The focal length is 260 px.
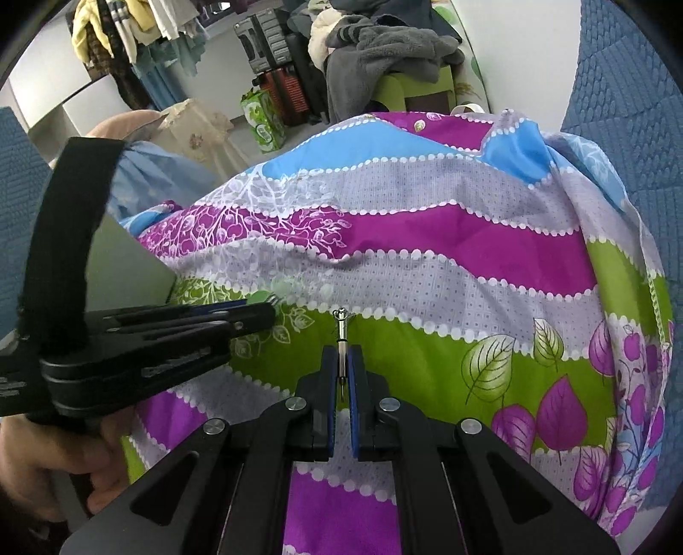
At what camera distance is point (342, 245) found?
198mm

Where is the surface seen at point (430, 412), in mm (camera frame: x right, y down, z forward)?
(51, 71, 128)

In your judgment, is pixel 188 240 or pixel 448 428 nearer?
pixel 448 428

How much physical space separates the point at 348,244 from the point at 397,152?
0.11 metres

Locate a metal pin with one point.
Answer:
(340, 337)

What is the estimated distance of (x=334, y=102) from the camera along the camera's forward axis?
578 millimetres

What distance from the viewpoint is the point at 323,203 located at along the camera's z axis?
232mm

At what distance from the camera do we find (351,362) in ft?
0.35

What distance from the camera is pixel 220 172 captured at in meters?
0.76

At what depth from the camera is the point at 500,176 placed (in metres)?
0.19

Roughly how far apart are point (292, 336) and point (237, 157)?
2.818 ft

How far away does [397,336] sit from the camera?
0.16 m

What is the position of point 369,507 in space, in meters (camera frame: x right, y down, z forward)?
(0.015, 0.113, 0.097)

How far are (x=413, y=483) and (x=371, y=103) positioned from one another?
0.66m

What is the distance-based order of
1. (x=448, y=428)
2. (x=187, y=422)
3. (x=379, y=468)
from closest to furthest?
(x=448, y=428) < (x=379, y=468) < (x=187, y=422)

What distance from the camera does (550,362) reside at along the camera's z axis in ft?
0.41

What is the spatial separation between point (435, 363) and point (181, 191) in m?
0.68

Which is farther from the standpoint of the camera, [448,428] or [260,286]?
[260,286]
